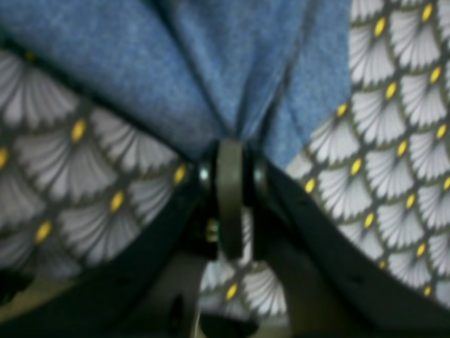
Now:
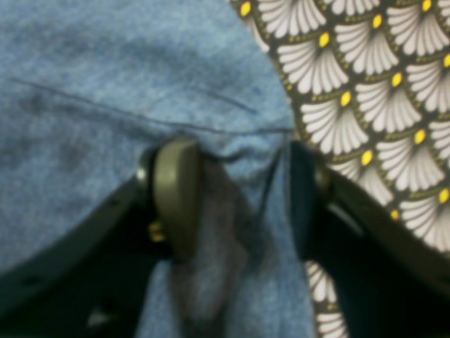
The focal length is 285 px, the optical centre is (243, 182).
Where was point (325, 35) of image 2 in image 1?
out of view
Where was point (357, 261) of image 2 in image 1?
on the gripper
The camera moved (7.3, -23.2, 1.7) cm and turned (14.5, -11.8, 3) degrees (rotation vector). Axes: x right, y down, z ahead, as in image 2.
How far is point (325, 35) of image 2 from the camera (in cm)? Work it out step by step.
Same point in image 1: out of view, so can't triangulate
Estimated depth ≈ 12.7 cm
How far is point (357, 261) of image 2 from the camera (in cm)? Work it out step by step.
Same point in image 1: it moves with the camera, so can't triangulate
Estimated depth ≈ 7.3 cm
